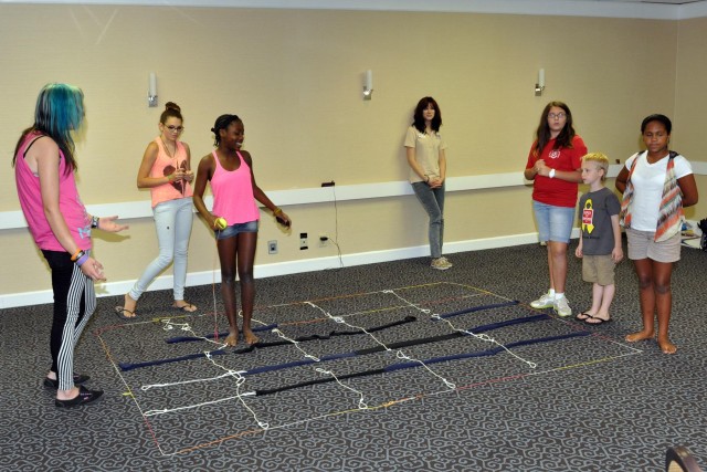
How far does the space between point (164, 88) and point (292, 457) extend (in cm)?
394

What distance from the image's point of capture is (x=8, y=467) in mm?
3371

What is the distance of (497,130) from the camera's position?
7.94 meters

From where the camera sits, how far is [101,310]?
5965 millimetres

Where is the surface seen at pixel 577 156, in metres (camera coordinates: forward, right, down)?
(5.28, 1.55, -0.55)

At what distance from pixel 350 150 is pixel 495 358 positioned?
3.14 m

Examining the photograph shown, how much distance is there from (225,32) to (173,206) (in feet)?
5.83

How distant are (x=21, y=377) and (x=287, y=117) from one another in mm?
3370

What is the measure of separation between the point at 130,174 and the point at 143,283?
1.15 meters

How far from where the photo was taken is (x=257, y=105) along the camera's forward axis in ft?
22.3

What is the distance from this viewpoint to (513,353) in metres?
4.76

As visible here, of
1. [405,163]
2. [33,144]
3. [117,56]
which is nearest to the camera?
[33,144]

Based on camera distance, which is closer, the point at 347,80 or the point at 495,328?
the point at 495,328

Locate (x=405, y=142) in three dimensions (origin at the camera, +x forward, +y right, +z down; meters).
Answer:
(7.32, 0.50, -0.90)

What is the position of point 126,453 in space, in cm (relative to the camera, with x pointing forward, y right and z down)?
(348, -104, 99)

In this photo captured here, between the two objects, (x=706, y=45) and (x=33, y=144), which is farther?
(x=706, y=45)

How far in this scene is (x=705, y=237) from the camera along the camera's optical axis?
306 inches

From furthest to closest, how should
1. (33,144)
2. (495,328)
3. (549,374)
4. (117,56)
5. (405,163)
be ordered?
(405,163) → (117,56) → (495,328) → (549,374) → (33,144)

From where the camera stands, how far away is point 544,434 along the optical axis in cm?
362

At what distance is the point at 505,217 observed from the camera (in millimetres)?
8180

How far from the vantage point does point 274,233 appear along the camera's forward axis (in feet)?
23.2

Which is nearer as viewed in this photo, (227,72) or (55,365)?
(55,365)

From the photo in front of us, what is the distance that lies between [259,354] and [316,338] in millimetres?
459
